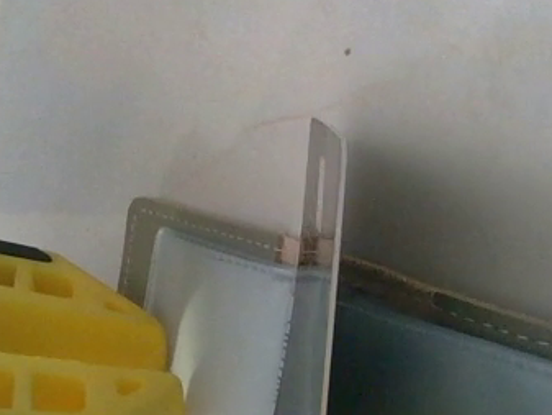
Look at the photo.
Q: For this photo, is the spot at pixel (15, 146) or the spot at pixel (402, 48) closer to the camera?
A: the spot at pixel (402, 48)
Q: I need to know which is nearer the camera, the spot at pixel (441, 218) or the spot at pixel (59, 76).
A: the spot at pixel (441, 218)
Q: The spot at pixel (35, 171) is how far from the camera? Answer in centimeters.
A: 23.5 cm
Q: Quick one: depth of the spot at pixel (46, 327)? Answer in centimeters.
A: 14.6 cm
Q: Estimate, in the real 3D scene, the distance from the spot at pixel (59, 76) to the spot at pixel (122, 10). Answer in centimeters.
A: 4.2 cm
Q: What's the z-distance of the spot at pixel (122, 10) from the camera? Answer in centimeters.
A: 19.6 cm
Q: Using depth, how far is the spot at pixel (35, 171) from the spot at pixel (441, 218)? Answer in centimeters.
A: 17.0 cm
